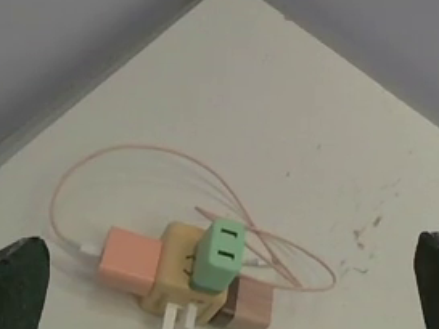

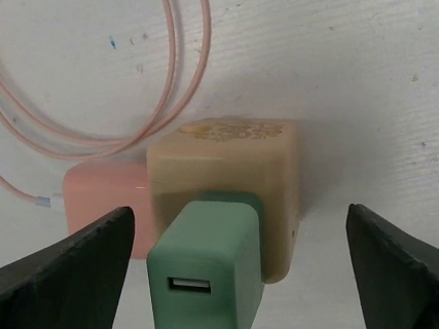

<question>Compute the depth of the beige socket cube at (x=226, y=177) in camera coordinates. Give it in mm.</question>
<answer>Looks like 144 millimeters.</answer>
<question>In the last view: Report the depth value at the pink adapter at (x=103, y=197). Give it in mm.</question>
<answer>Somewhere near 181 millimeters.</answer>
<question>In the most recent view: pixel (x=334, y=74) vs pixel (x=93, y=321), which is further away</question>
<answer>Pixel (x=334, y=74) is the farther one.</answer>
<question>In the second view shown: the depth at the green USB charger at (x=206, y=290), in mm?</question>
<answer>That's 111 millimeters.</answer>
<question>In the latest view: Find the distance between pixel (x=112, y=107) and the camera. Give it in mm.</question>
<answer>Its depth is about 220 millimeters.</answer>
